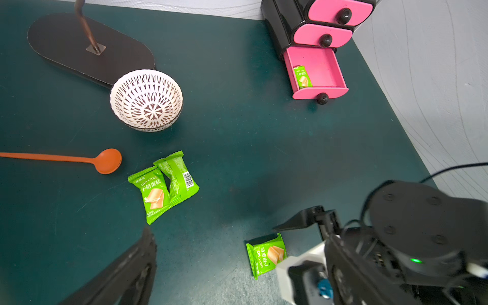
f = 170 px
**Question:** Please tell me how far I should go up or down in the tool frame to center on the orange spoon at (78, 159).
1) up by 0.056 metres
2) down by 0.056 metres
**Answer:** 2

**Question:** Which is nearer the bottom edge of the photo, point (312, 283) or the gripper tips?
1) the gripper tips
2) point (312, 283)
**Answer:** 2

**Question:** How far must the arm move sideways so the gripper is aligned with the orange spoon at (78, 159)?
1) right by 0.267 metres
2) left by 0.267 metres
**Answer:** 2

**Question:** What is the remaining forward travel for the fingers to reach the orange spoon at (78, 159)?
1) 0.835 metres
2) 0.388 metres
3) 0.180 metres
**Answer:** 3

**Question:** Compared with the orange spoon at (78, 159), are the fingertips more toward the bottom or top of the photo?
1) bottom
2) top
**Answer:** 1

